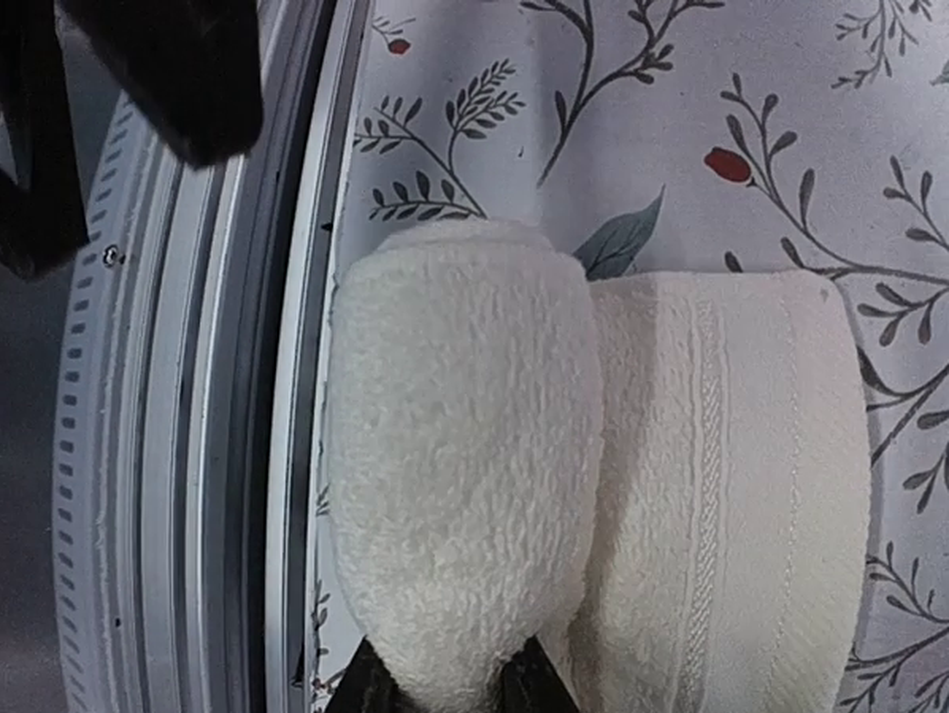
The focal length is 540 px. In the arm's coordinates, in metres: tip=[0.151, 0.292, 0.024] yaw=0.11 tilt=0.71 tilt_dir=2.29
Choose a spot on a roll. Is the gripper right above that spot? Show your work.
Roll: pixel (467, 461)
Where the gripper would land: (450, 654)
Error right in the picture ≈ 0.014 m
Error up in the picture ≈ 0.039 m
Picture right, in the arm's axes = (cos(yaw), sin(yaw)) = (cos(0.11), sin(0.11)) = (0.994, 0.110)
Picture up, in the arm's axes = (-sin(yaw), cos(yaw)) = (-0.110, 0.994)
Move = error right × picture right + error up × picture up = 0.014 × (0.994, 0.110) + 0.039 × (-0.110, 0.994) = (0.010, 0.040) m
Target = tip + move = (0.151, 0.292) + (0.010, 0.040) = (0.161, 0.332) m
Length of the move = √(0.010² + 0.040²) = 0.041 m
Lined up (within 0.02 m)? 0.041 ≥ 0.02, so no
